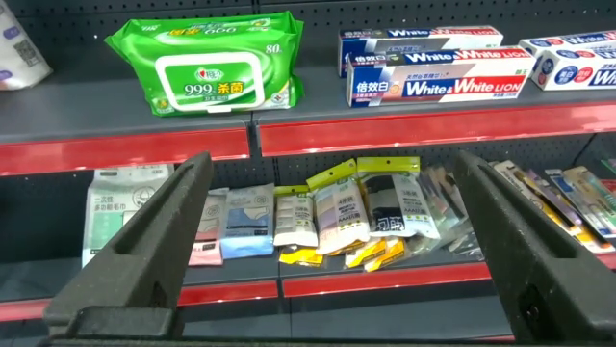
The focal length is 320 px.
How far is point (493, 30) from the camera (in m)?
0.450
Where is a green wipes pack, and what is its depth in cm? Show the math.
Position in the image: (213, 64)
Edge pixels: (134, 68), (294, 60)
Apparent span = √((294 − 134)² + (68 − 60)²) = 160 px
Actual span ≈ 18.2 cm
Depth = focal length × actual span / apparent span = 320 × 18.2 / 160 = 36.4 cm
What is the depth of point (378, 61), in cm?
38.3
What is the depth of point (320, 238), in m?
0.710
